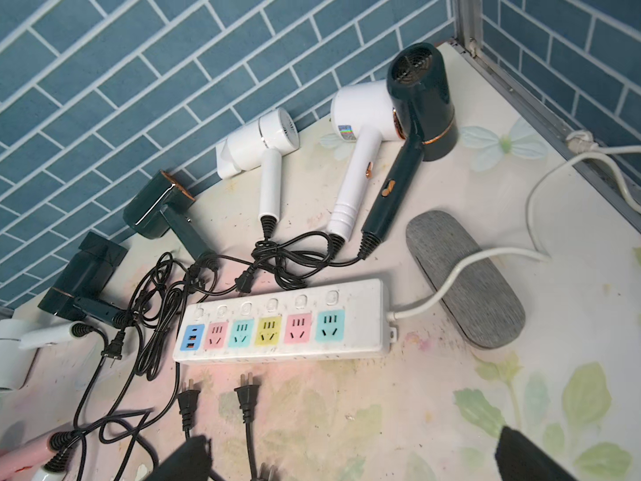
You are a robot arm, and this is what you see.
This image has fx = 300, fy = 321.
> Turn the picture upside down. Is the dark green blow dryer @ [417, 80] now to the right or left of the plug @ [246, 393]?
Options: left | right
left
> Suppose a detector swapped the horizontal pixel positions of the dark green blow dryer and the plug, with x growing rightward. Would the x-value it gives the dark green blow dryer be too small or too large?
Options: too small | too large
too small
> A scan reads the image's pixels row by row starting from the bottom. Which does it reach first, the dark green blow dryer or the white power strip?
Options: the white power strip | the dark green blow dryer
the white power strip
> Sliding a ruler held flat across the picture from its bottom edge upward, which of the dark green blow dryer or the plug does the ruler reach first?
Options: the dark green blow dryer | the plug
the plug
